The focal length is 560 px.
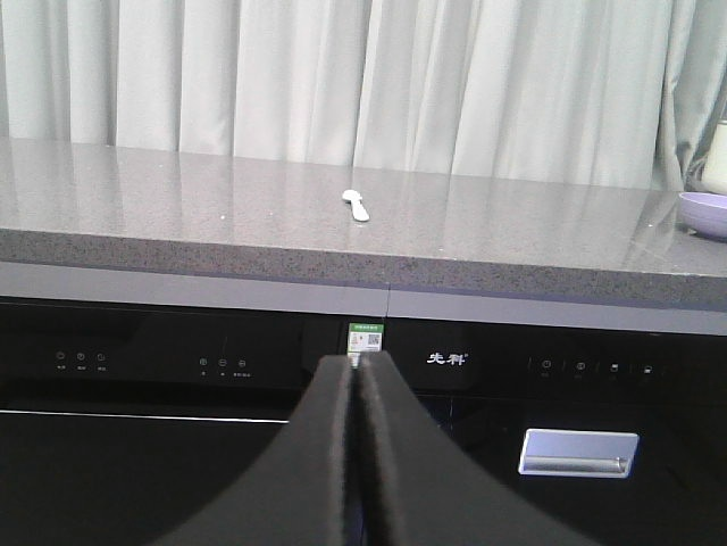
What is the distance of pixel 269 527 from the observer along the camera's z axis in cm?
6.1

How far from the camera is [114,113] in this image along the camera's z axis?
1.26m

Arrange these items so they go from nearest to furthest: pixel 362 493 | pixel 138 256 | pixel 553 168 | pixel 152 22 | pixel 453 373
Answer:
1. pixel 362 493
2. pixel 138 256
3. pixel 453 373
4. pixel 152 22
5. pixel 553 168

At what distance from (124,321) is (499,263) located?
0.47 m

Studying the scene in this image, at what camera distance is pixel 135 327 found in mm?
699

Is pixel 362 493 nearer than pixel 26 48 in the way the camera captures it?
Yes

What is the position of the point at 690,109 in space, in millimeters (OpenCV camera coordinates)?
(780, -319, 1304)

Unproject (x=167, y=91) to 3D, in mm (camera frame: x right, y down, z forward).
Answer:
(-393, -337, 1214)

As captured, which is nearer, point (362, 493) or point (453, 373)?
point (362, 493)

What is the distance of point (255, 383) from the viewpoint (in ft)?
2.41

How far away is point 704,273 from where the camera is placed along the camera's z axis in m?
0.71

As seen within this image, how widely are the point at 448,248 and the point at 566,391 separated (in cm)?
24.7

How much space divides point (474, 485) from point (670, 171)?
1.46 m

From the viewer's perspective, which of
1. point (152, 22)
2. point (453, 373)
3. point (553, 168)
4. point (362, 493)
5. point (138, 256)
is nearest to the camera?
point (362, 493)

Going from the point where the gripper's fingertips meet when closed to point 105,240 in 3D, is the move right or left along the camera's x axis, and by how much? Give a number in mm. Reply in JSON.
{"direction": "left", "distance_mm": 285}

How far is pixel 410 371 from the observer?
2.443 ft

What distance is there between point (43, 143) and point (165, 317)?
70.4cm

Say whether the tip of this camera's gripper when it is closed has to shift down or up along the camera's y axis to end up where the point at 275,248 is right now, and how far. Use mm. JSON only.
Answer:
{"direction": "up", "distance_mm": 30}

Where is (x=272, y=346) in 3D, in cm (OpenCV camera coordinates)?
(-10.1, 12.6, 72.1)

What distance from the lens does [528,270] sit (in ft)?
2.27

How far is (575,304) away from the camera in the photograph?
72.2 cm

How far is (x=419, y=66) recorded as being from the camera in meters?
1.23

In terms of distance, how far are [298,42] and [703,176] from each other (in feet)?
3.10

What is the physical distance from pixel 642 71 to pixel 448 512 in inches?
55.30

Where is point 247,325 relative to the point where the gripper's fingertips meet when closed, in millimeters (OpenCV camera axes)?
(-131, 68, 590)

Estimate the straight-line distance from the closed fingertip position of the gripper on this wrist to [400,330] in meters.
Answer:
0.61

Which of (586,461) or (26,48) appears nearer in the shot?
(586,461)
